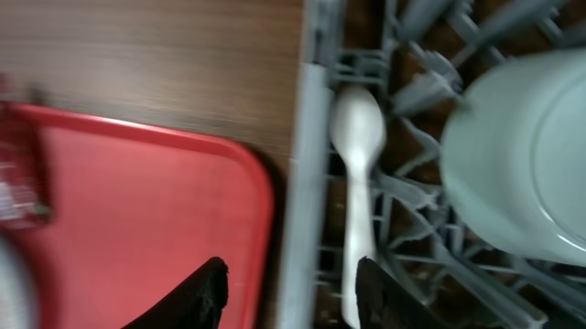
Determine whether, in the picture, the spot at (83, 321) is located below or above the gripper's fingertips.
below
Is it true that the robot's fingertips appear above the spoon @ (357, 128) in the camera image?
no
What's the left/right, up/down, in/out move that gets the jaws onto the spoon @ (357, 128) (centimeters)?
4.4 cm right, 1.0 cm up and 11.8 cm forward
